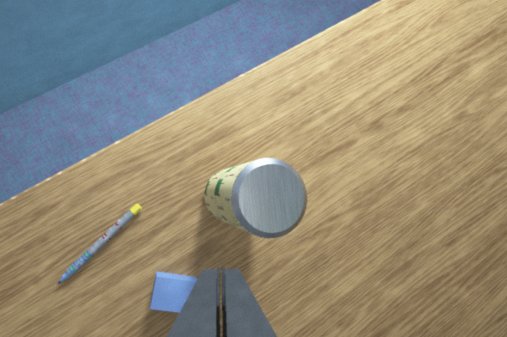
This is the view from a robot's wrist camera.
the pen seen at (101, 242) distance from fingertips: 7.9 inches
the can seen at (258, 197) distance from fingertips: 3.1 inches
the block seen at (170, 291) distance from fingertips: 7.1 inches
